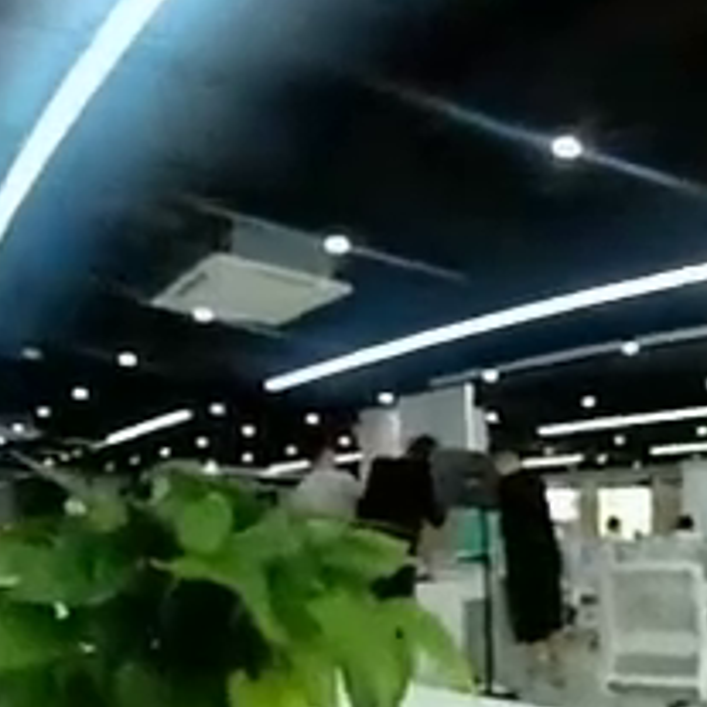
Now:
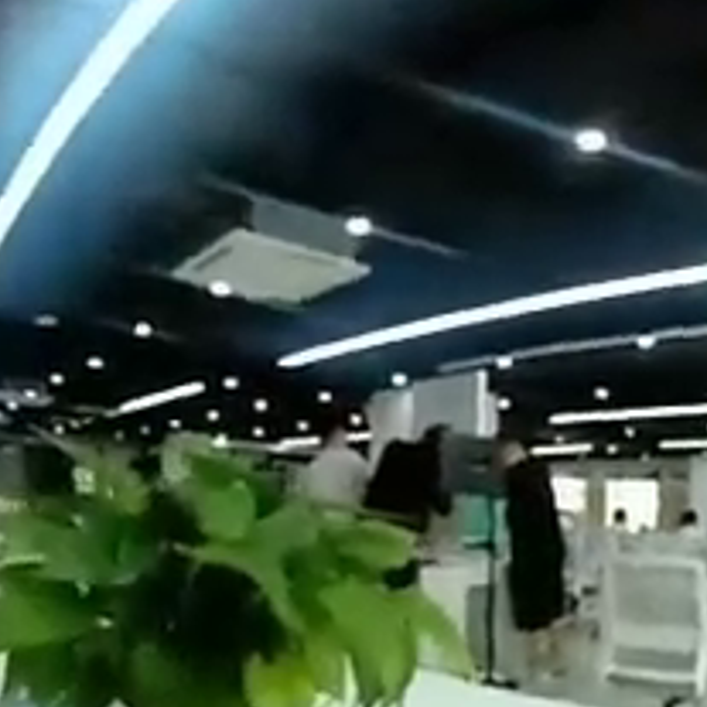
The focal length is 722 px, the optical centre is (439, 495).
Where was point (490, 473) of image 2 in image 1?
[482, 485]
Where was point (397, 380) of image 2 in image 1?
[384, 399]
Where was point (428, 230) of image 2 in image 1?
[408, 247]
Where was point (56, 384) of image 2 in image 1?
[43, 417]
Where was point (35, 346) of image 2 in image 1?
[21, 380]
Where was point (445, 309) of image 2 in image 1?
[430, 324]
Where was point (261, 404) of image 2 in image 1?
[248, 429]
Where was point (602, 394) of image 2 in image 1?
[590, 403]
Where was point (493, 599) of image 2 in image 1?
[490, 612]
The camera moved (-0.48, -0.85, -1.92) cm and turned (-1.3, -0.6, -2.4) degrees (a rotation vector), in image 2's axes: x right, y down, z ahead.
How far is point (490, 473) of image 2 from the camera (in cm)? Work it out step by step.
Same point in image 1: (482, 485)
Lens distortion: small
Corrected for the turn = (482, 485) rotated by (1.3, 0.6, 2.4) degrees = (490, 471)
Parallax in y = 471 - 473 = -2 px, too small to triangulate
Depth ~ 415.0 cm
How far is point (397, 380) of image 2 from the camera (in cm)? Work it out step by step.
Same point in image 1: (384, 399)
Lens distortion: small
Corrected for the turn = (384, 399) rotated by (1.3, 0.6, 2.4) degrees = (396, 380)
Parallax in x = 396 - 397 = -1 px, too small to triangulate
Depth ~ 532.1 cm
